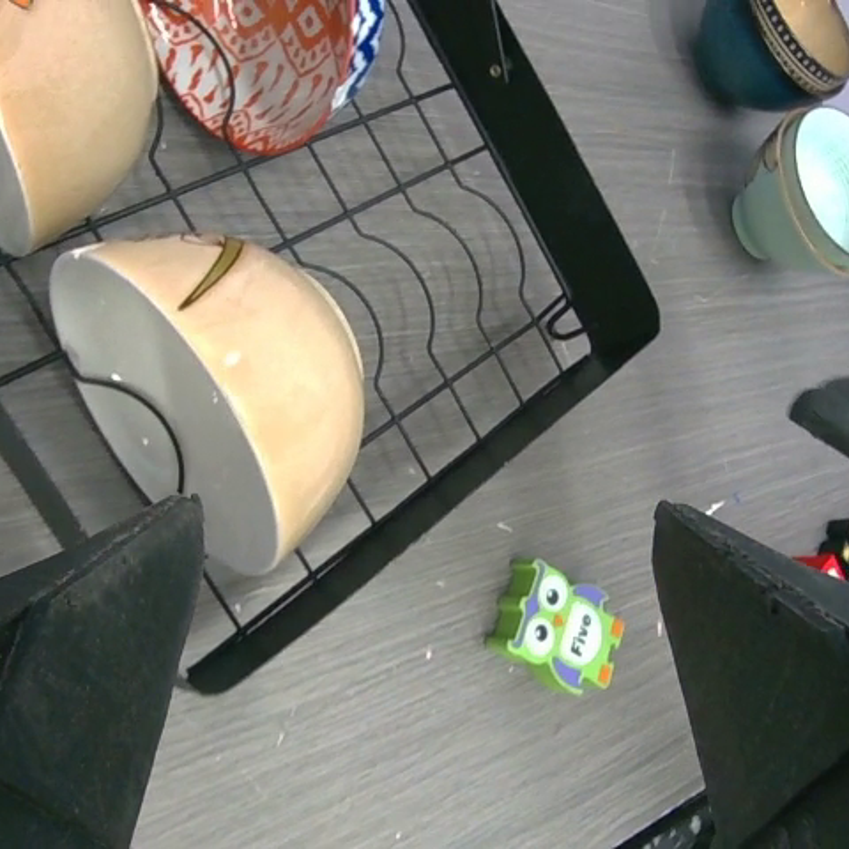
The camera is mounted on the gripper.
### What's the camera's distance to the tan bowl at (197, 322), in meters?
~0.198 m

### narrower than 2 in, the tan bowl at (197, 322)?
no

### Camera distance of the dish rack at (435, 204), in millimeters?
~390 mm

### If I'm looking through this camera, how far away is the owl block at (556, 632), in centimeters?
~37.8 cm

